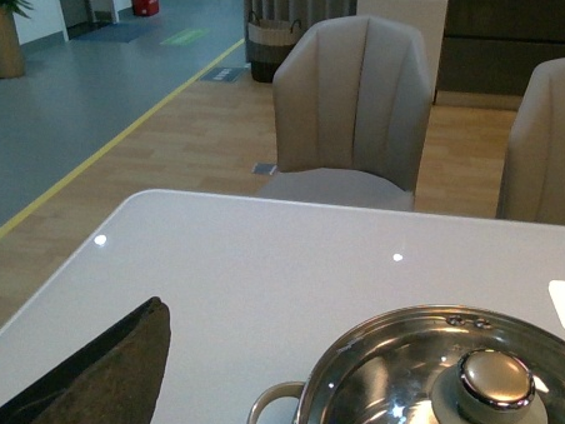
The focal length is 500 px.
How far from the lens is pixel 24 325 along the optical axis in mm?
615

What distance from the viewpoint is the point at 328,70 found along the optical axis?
59.37 inches

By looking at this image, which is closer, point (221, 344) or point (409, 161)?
point (221, 344)

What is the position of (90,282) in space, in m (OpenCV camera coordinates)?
(-0.252, 0.093, 0.683)

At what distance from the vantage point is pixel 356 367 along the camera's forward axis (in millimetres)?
365

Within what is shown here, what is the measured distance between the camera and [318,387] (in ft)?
1.134

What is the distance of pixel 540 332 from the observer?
362 millimetres

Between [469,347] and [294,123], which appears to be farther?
[294,123]

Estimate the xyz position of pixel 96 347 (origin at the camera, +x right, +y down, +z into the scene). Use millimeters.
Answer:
(-30, 22, 85)

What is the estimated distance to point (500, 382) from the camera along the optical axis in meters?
0.275

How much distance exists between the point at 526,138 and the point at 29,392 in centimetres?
117.6

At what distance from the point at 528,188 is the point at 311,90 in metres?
0.705

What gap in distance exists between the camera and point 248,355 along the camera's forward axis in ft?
1.829

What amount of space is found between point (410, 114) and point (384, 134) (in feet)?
0.452

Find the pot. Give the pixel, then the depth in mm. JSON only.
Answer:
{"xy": [341, 409], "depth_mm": 360}

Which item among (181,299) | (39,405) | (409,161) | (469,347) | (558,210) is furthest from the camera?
(409,161)

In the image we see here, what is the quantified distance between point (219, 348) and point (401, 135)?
1.050m

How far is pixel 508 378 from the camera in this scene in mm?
276

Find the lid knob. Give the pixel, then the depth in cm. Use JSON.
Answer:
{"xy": [498, 385], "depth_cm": 27.3}
